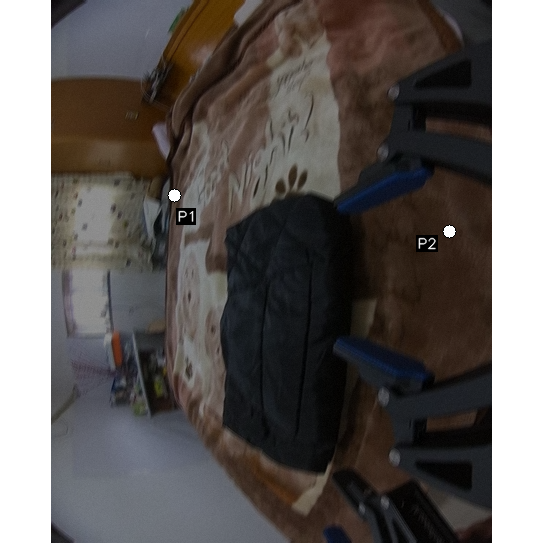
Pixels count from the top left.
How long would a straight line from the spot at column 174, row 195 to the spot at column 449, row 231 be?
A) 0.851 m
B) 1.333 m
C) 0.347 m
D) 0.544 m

B

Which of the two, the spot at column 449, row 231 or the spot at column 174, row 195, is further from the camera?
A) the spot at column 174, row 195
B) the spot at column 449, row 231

A

